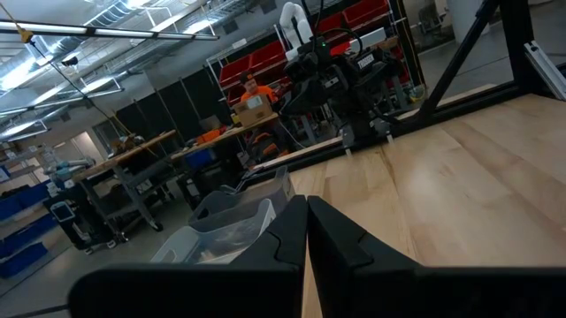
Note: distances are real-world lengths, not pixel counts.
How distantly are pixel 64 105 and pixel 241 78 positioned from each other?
11.637ft

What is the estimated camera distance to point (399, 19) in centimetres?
359.6

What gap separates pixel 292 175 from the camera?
2.535 feet

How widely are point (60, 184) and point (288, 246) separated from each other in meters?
4.335

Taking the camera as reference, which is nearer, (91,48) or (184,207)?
(184,207)

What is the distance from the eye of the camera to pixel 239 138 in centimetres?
336.7

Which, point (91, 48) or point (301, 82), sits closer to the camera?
point (301, 82)

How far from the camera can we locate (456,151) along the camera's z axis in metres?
0.526

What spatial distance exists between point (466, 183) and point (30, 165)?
6377 mm

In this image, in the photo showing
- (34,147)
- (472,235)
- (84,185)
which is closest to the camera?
(472,235)

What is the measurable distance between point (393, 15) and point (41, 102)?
5.646 m

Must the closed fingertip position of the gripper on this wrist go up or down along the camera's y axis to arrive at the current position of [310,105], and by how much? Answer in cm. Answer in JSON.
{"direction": "up", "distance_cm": 13.0}

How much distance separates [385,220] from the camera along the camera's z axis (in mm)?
425

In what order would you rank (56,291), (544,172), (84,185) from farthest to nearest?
(84,185), (56,291), (544,172)

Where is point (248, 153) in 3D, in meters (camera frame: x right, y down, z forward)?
(-0.377, -0.089, 3.013)

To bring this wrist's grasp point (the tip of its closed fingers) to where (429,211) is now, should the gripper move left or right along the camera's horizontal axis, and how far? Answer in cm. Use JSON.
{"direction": "right", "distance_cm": 19.4}

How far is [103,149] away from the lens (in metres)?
4.959

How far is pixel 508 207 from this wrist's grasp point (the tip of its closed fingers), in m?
0.357

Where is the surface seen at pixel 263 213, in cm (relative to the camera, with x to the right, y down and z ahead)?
(-3.5, 8.6, 48.0)

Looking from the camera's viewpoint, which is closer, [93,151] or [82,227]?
[82,227]

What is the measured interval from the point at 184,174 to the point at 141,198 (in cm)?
82.1

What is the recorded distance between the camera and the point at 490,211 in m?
0.352

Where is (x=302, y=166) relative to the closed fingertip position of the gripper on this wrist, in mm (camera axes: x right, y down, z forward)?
(40, -6, 686)

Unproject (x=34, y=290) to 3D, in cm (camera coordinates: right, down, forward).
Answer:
(-294.2, 150.8, 332.9)

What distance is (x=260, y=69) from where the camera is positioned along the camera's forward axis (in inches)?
160.32

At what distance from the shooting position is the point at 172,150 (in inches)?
162.28

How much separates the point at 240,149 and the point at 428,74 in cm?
314.5
